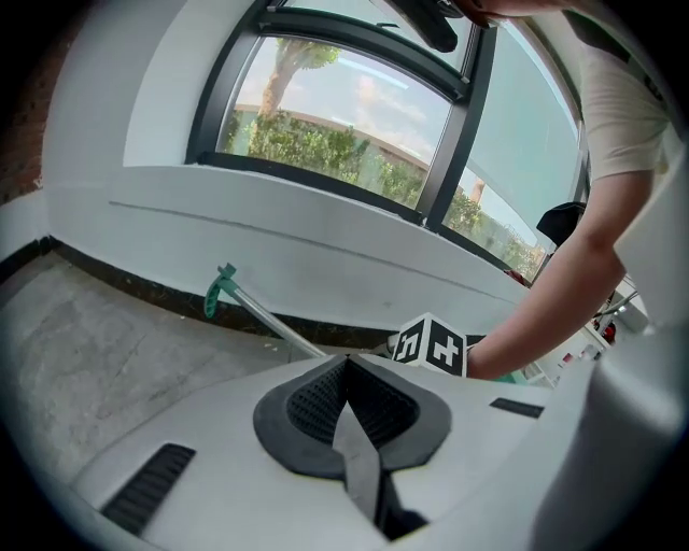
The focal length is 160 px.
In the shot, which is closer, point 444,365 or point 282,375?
point 282,375

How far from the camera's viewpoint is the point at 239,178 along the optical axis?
239mm

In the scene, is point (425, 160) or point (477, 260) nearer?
point (477, 260)

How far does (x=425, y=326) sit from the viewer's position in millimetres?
160

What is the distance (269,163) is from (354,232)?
1.432 feet

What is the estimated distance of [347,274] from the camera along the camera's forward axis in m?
0.372

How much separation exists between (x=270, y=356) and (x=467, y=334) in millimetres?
785

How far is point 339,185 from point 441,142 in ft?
1.706

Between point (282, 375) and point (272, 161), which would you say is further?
point (272, 161)

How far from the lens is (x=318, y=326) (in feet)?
1.432

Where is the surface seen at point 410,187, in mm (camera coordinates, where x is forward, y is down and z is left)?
(639, -390, -283)

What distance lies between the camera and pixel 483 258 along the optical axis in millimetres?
808

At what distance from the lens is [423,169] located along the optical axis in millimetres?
603

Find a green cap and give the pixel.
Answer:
[219, 288]

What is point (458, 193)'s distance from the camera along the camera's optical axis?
672mm

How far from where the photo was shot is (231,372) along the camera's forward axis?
0.996 feet

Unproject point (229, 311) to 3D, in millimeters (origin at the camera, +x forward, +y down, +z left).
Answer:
(373, 97, 313)

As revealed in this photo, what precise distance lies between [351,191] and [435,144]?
46.4 centimetres
